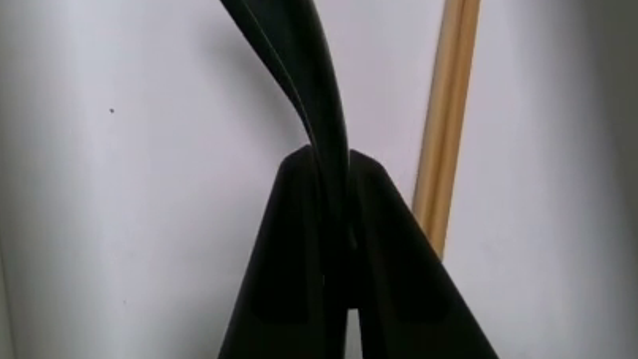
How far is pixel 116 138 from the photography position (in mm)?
184

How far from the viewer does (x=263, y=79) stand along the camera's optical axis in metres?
0.196

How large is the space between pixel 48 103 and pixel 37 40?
24 mm

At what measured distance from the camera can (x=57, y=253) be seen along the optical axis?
17.6 centimetres

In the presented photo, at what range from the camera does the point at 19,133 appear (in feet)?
0.580

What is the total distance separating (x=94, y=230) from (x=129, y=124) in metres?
0.041

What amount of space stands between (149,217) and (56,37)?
0.246 ft

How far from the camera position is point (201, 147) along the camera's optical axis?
0.622ft

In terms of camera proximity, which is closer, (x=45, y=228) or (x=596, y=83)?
(x=45, y=228)

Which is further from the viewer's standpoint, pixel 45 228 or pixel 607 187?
pixel 607 187

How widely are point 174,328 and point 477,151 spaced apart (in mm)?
136

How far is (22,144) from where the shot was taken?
0.177 metres

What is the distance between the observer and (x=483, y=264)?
0.675 ft

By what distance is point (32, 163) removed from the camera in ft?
0.580

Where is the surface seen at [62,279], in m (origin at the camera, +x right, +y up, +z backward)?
(-0.091, -0.036, -0.176)

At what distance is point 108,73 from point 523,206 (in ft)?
0.559

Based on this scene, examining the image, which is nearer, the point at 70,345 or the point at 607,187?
the point at 70,345

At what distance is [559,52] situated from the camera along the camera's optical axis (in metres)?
0.219

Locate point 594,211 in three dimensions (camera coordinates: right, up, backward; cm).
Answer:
(11.4, -1.3, -21.6)

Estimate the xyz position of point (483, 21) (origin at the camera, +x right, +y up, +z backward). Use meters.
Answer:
(0.067, 0.065, -0.214)
